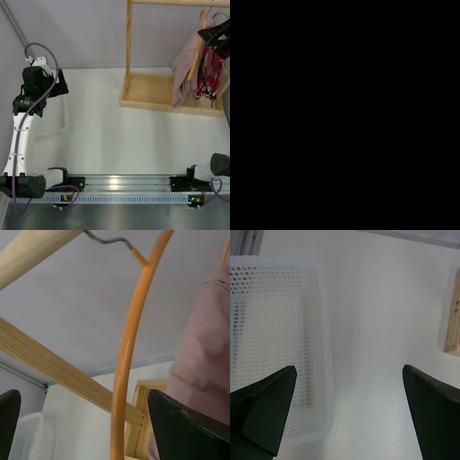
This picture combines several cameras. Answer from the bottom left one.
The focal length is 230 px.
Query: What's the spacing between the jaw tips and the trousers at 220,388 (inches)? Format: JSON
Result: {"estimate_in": 6}
